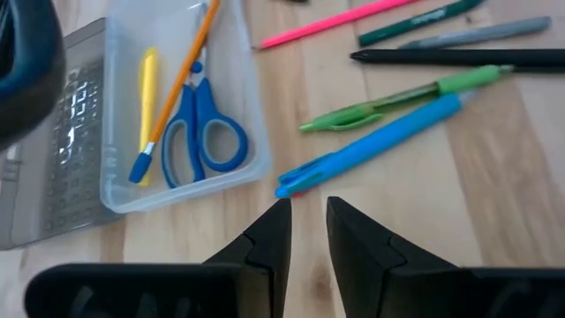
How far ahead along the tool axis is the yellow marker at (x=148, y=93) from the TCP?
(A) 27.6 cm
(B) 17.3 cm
B
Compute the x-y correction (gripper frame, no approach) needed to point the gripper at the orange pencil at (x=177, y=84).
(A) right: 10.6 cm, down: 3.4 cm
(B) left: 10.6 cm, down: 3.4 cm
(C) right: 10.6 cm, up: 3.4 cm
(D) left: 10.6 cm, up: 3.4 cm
D
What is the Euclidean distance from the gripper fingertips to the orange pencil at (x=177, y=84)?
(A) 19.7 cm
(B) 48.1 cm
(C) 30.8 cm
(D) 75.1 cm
A
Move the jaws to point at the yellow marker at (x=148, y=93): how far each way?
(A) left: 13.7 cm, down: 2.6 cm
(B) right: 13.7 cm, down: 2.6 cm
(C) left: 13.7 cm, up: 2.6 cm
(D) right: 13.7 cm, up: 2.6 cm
C
